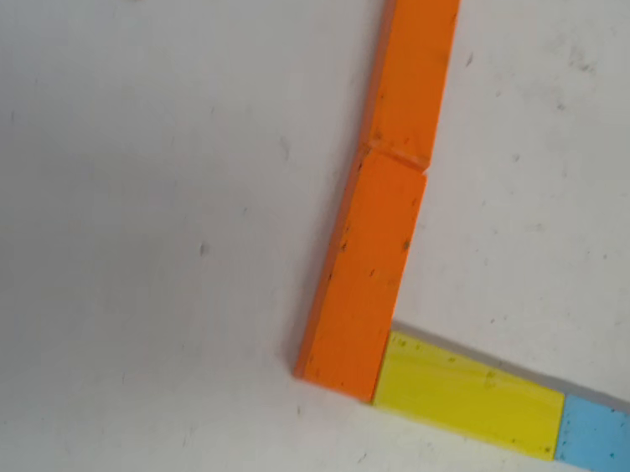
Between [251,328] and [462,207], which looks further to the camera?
[462,207]

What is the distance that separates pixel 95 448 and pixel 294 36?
16.8cm

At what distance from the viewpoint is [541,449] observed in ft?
0.770

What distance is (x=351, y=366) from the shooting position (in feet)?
0.692

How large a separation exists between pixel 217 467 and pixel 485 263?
143 millimetres

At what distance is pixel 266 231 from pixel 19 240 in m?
0.087

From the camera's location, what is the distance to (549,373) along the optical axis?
259 millimetres

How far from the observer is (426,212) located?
249mm

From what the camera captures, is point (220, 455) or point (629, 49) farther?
point (629, 49)

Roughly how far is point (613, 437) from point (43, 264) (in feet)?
0.819

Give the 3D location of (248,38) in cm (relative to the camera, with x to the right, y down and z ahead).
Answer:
(-2.5, -7.2, 23.1)

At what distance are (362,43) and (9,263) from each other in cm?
16.2

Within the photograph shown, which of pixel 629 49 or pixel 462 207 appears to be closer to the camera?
pixel 462 207

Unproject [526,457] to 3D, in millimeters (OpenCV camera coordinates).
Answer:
(97, 96, 249)

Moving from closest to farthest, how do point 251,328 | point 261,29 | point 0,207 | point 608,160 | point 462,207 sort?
point 0,207
point 251,328
point 261,29
point 462,207
point 608,160

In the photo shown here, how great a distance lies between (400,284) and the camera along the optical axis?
239 mm

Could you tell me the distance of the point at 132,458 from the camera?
191mm

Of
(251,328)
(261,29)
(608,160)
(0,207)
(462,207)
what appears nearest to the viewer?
(0,207)

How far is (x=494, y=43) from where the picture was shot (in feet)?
0.905

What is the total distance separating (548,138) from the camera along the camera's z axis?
27.9 centimetres

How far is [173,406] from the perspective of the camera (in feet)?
0.652

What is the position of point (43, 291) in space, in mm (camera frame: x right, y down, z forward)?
(-91, 19, 190)

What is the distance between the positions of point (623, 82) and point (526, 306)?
133mm
